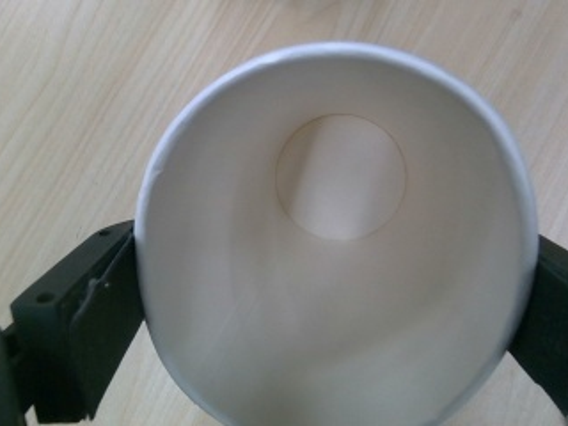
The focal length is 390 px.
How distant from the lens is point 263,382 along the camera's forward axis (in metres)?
0.092

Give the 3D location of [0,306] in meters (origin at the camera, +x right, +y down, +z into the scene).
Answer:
(-0.158, 0.052, 0.208)

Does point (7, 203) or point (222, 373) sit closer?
point (222, 373)

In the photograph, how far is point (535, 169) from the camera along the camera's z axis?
0.202 metres

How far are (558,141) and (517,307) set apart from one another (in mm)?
168

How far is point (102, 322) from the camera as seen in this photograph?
0.068 metres

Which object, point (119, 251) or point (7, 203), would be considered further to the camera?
point (7, 203)

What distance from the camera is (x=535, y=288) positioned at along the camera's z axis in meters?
0.074

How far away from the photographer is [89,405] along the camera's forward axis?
0.211ft

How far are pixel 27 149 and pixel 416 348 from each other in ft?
0.733

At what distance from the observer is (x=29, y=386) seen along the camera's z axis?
0.060m

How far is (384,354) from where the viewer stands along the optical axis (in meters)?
0.096

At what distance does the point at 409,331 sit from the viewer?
0.320ft

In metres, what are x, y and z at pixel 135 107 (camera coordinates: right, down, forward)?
(-0.082, -0.059, 0.211)

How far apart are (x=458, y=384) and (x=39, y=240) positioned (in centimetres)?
21.6

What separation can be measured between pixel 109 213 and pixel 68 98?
0.070m

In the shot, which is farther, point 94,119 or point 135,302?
point 94,119
